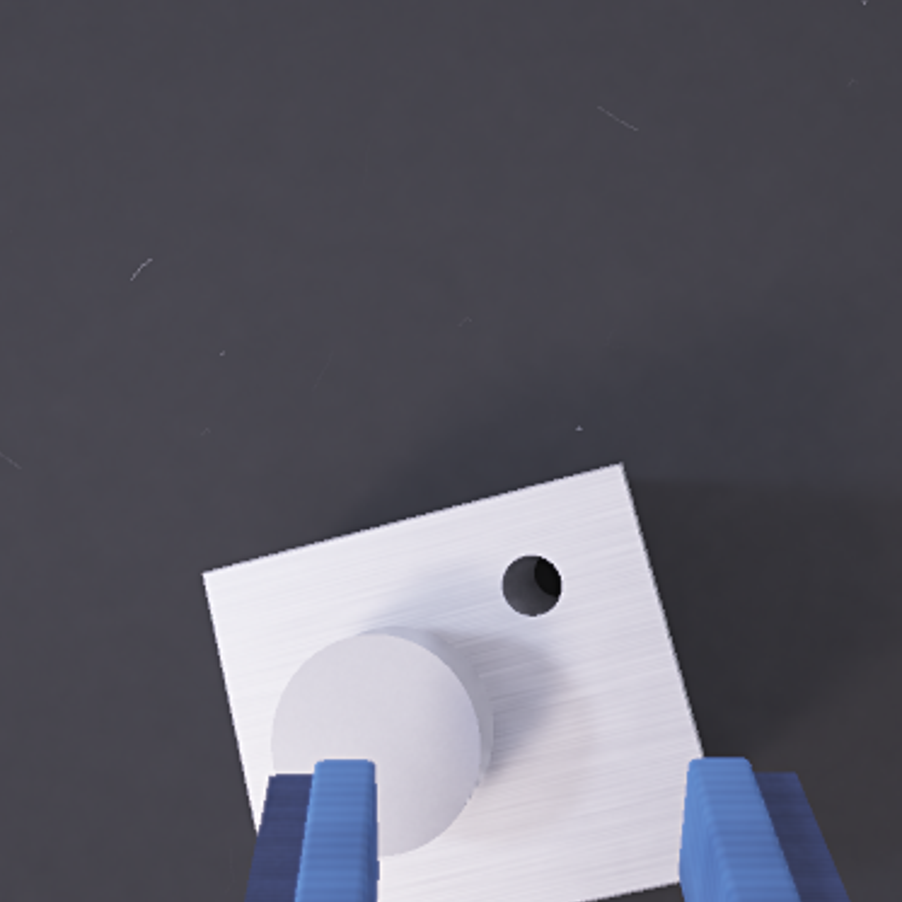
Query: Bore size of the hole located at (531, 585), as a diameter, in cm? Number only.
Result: 1
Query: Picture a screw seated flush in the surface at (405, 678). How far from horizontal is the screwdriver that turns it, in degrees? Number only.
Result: 90
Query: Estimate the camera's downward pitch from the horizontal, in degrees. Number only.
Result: 80
